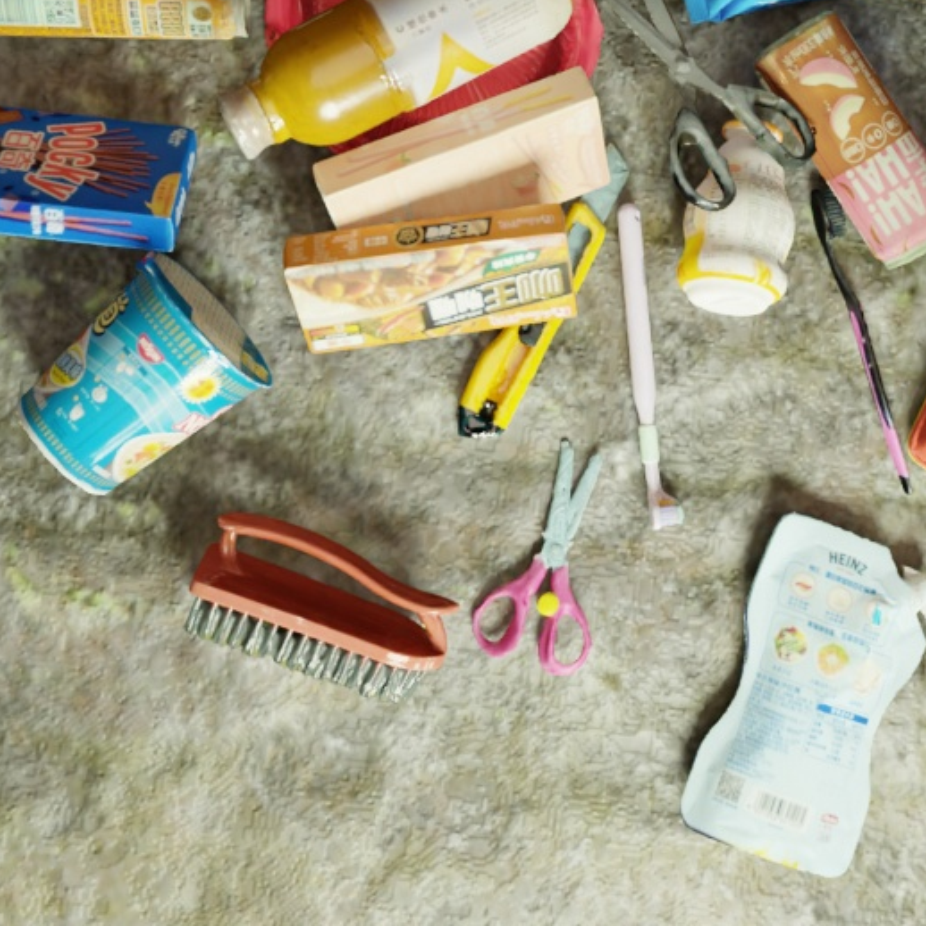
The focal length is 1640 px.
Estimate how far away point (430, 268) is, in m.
0.892
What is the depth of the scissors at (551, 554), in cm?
94.6
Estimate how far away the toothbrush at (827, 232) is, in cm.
96.9
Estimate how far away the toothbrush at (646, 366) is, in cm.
95.2
